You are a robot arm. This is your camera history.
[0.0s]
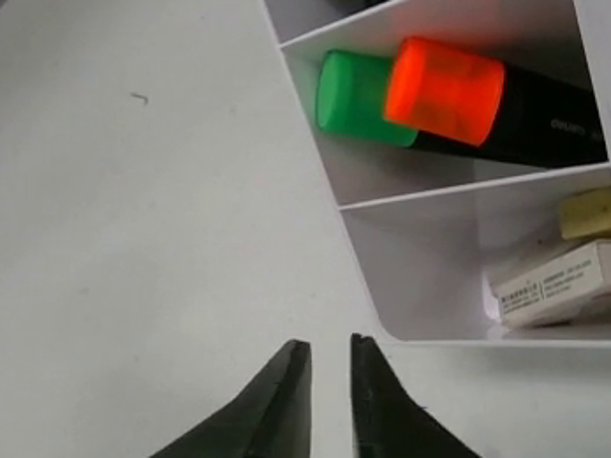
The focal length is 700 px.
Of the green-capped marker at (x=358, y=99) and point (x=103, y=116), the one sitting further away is point (x=103, y=116).
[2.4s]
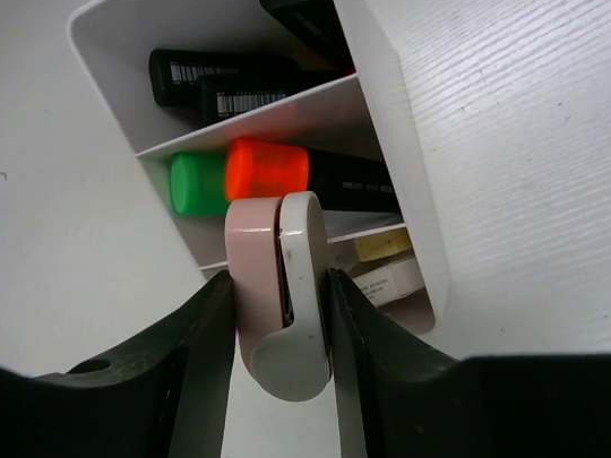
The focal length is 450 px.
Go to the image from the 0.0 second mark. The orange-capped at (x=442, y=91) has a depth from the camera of 21.1 cm.
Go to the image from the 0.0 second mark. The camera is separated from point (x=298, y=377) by 12.2 cm.
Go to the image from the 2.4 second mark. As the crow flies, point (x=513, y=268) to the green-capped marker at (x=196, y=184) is 16.4 cm.
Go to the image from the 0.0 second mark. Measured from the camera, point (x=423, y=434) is 8.9 cm away.
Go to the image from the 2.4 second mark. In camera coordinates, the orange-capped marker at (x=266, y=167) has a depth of 18.3 cm.
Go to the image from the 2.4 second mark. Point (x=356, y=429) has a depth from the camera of 8.3 cm.
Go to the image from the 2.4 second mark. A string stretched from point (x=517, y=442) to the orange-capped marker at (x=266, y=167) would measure 16.0 cm.
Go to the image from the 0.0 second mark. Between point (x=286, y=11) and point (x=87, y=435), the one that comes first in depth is point (x=286, y=11).
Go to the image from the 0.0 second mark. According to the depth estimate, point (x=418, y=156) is 26.2 cm from the camera.
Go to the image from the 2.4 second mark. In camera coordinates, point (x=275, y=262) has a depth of 13.1 cm.
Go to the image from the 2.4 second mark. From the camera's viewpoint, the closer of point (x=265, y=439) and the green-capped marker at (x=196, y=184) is the green-capped marker at (x=196, y=184).
